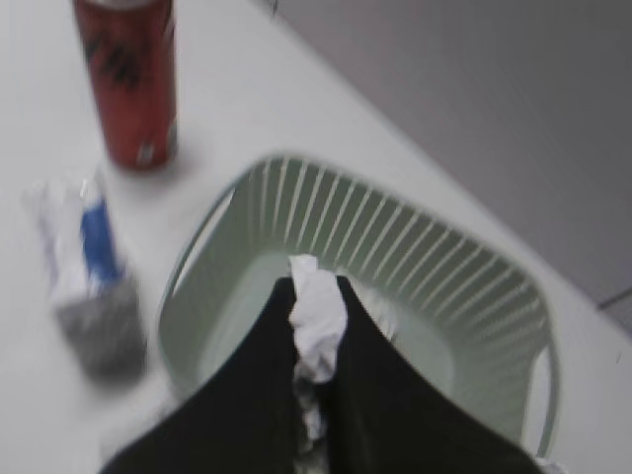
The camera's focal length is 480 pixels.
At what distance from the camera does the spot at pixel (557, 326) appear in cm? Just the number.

39.2

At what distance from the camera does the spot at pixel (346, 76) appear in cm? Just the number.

49.3

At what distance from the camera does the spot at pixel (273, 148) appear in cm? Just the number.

43.0

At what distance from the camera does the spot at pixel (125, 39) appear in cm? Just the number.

27.6

